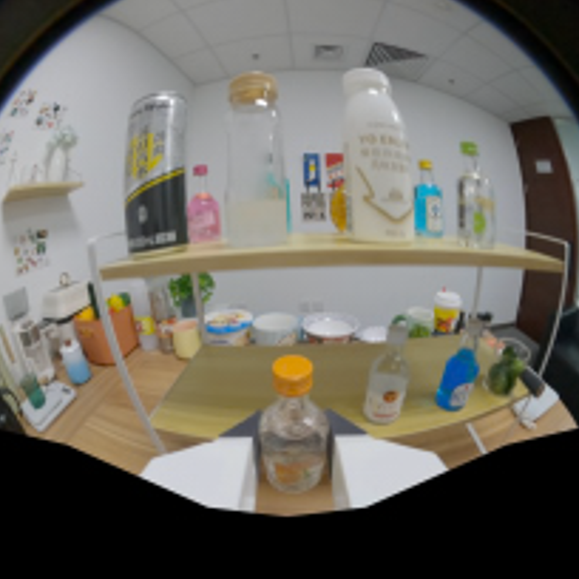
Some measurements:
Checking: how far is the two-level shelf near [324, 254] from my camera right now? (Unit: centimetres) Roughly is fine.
14

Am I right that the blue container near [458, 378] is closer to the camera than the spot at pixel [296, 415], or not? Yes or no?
no

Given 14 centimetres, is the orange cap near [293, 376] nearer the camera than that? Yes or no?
yes

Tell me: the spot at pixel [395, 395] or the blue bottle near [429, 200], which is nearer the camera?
spot at pixel [395, 395]

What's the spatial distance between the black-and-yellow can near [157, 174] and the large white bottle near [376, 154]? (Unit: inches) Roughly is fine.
6

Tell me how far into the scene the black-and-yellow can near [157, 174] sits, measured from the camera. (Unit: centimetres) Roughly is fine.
15

